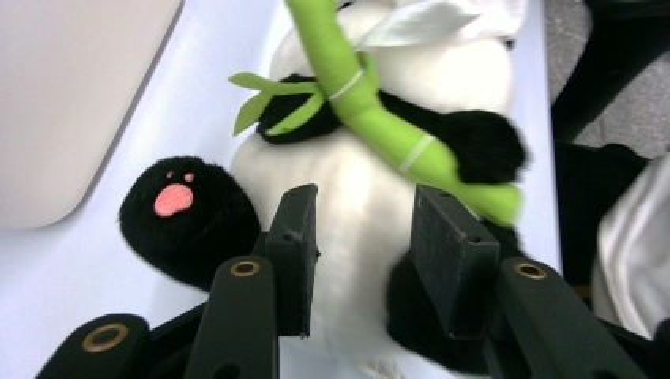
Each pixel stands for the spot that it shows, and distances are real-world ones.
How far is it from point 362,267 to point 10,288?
251 mm

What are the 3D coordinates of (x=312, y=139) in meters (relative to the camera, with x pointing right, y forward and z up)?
(-0.010, 0.149, 0.022)

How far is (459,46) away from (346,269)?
0.355ft

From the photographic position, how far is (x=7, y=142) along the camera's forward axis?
17.9 centimetres

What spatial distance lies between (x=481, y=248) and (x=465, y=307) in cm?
1.5

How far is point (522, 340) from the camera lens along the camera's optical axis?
59 millimetres

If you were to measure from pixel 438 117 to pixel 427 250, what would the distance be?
2.89 inches

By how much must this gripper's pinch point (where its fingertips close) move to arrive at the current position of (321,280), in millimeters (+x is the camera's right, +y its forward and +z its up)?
(-15, 17, -27)

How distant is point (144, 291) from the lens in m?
0.226

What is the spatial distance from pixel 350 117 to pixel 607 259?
11.05 inches

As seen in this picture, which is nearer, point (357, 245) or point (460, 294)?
point (460, 294)

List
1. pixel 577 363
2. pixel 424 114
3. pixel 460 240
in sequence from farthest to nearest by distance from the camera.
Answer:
pixel 424 114 → pixel 460 240 → pixel 577 363

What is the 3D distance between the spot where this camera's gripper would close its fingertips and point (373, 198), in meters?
0.024

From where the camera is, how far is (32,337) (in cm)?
21.9

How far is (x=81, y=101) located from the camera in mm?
218

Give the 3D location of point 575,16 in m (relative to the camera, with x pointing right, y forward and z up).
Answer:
(0.813, 1.149, 0.586)

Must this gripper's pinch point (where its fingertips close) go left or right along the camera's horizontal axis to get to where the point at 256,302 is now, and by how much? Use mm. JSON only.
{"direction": "left", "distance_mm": 22}

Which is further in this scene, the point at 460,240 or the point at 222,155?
the point at 222,155

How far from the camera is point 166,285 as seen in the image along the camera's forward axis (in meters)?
0.227

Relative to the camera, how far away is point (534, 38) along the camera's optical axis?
28.4 cm

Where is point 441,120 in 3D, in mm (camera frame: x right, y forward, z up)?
(45, 145, 29)

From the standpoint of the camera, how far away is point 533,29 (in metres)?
0.287

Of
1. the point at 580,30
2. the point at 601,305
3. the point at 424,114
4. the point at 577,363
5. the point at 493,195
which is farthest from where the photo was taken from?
the point at 580,30

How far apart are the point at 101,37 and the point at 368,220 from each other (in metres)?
0.218

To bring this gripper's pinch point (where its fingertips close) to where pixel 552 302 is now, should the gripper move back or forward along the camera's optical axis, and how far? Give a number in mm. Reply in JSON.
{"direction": "back", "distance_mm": 53}

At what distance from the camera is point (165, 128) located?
0.868 ft
